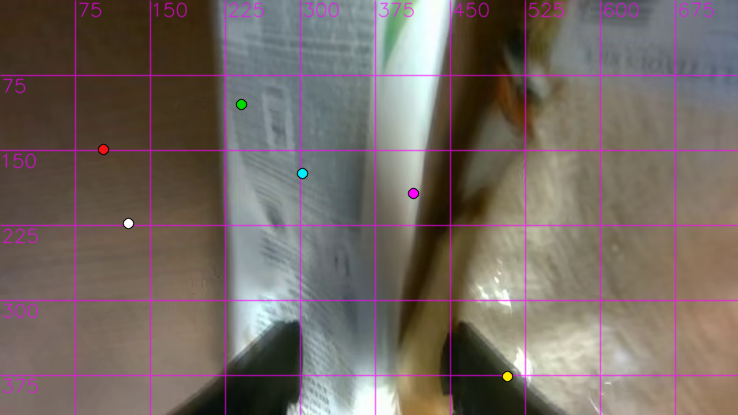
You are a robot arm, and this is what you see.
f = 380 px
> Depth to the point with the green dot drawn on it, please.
about 11.4 centimeters
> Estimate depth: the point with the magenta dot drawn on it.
about 12.5 centimeters
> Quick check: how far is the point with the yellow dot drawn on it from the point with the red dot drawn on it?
about 13.4 centimeters
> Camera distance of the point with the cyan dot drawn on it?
about 12.1 centimeters
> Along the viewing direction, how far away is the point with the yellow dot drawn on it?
about 6.5 centimeters
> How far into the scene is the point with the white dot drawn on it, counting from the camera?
about 13.3 centimeters
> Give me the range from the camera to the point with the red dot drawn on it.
about 12.2 centimeters
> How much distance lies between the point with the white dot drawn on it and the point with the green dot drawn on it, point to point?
about 6.3 centimeters
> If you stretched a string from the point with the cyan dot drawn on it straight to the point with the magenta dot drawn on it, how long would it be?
about 3.7 centimeters
